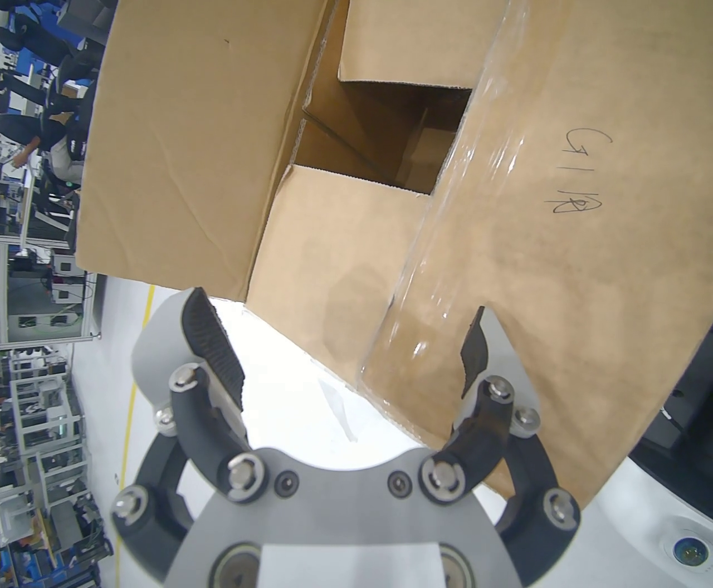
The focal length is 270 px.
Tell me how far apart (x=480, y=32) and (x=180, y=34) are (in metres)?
0.205

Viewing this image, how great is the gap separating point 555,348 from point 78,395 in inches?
216.82

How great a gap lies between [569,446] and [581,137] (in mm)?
123

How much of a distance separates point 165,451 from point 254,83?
0.249 m

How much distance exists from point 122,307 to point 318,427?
2.974 meters

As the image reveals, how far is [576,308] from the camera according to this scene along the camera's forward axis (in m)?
0.101

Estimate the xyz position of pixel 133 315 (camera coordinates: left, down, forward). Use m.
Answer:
(1.918, 0.175, 2.320)

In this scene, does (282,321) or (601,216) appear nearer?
(601,216)

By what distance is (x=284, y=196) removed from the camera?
194mm

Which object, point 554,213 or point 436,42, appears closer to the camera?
point 554,213

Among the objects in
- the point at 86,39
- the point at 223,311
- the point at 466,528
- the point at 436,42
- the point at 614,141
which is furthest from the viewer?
the point at 86,39

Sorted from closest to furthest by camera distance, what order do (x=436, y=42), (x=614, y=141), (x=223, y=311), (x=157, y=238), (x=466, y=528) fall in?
(x=466, y=528)
(x=614, y=141)
(x=436, y=42)
(x=157, y=238)
(x=223, y=311)

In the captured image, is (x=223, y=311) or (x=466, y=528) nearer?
(x=466, y=528)

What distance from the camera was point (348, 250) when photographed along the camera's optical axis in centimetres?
16.4

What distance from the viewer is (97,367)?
2983 millimetres

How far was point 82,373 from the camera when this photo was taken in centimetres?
340.7

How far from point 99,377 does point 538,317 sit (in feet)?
13.830

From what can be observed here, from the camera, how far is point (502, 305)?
115 millimetres

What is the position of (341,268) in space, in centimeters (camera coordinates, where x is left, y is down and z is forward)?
(0.3, -1.7, 16.7)

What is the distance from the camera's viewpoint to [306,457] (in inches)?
16.03

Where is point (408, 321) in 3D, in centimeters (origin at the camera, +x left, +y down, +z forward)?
(-3.1, 1.3, 13.6)

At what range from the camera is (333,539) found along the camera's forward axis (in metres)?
0.050

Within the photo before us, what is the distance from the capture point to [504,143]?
0.113 m
